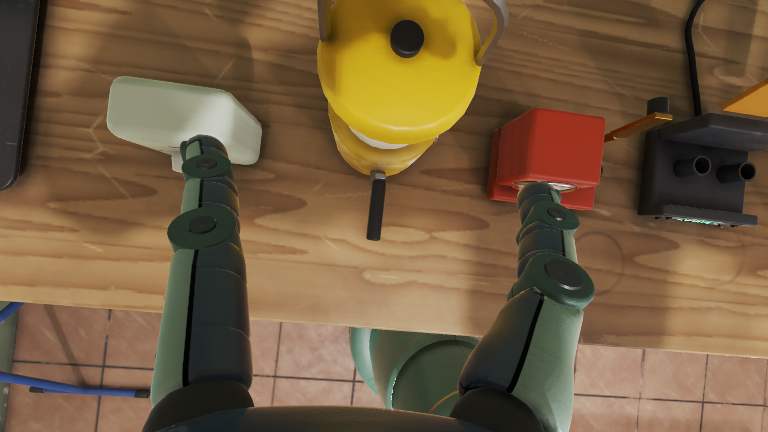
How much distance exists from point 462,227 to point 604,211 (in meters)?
0.176

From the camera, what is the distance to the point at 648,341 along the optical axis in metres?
0.380

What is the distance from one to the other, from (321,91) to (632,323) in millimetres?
458

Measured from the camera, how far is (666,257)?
382mm

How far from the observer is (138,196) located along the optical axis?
1.069ft

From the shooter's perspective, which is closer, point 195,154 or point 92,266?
point 195,154

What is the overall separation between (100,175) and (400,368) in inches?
25.63

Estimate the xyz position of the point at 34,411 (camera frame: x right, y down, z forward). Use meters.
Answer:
(-1.229, 0.687, 1.096)

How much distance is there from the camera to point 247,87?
1.103ft

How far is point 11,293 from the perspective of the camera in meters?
0.315

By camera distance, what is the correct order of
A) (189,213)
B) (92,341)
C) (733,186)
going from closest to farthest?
(189,213)
(733,186)
(92,341)

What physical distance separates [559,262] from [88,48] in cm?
46.4

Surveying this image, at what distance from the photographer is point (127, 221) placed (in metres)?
0.325

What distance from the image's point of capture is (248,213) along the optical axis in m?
0.336

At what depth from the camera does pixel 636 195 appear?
378mm

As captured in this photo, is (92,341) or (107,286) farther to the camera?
(92,341)

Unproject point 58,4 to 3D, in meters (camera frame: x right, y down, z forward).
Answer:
(-0.333, -0.216, 0.319)

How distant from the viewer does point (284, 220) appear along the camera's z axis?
34.0 centimetres

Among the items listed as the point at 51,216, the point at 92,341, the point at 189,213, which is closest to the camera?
the point at 189,213

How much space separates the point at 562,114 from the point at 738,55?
32.6 cm

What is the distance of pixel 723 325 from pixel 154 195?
686 millimetres

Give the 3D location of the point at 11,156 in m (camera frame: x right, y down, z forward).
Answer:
(-0.356, -0.057, 0.298)

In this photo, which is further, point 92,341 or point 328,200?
point 92,341
